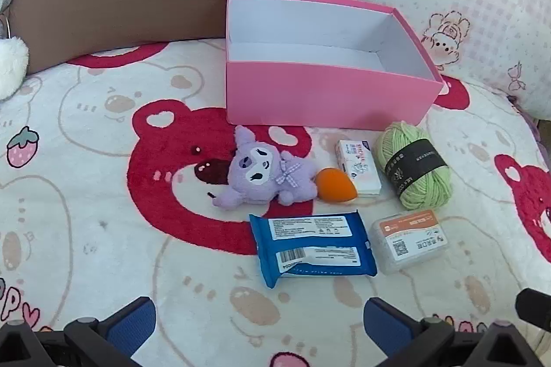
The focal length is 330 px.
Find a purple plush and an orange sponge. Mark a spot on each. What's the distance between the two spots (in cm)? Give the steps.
Purple plush: at (261, 175), depth ≈ 35.5 cm
Orange sponge: at (334, 184), depth ≈ 36.8 cm
Offset in the image plane ≈ 8.5 cm
Depth offset = 36.8 - 35.5 = 1.3 cm
Distance = √(offset in the image plane² + depth offset²) = √(8.5² + 1.3²) = 8.6 cm
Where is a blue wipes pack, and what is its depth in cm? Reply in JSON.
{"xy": [314, 245], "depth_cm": 33.0}
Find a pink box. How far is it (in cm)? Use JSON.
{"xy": [317, 80], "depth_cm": 35.5}
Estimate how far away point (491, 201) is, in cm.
40.3
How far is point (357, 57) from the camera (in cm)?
51.2
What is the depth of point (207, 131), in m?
0.42
